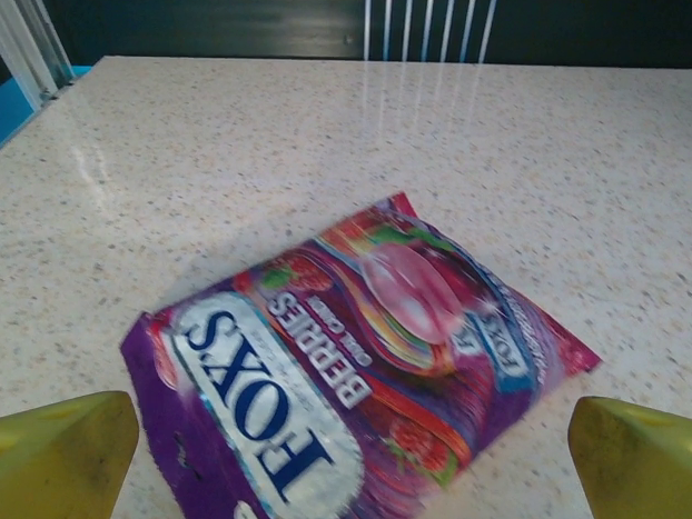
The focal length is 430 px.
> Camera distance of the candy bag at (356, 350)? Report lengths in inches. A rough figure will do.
6
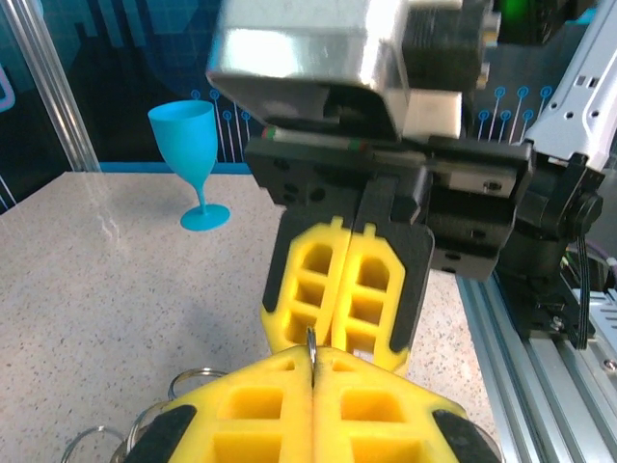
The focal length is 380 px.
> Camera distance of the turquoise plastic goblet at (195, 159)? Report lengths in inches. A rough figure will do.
19
